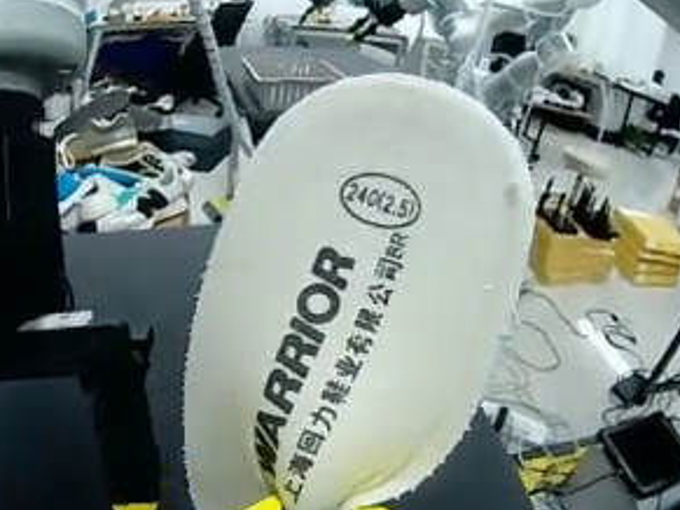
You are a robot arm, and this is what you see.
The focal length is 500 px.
1. Estimate how far from the lens the spot at pixel column 122, row 52 is.
1: 3.61m 2: 2.46m
1
2. I'm trying to figure out how much farther back the spot at pixel column 470, row 24 is than the spot at pixel column 498, row 497. Any idea?
1: 0.62m 2: 0.43m 3: 0.90m
3
3. Depth to the spot at pixel column 237, row 8, please.
1: 3.14m 2: 5.99m
1
4. Give me the range from the camera to the spot at pixel column 466, row 307.
1: 0.04m 2: 0.06m 3: 0.10m 4: 0.15m
3
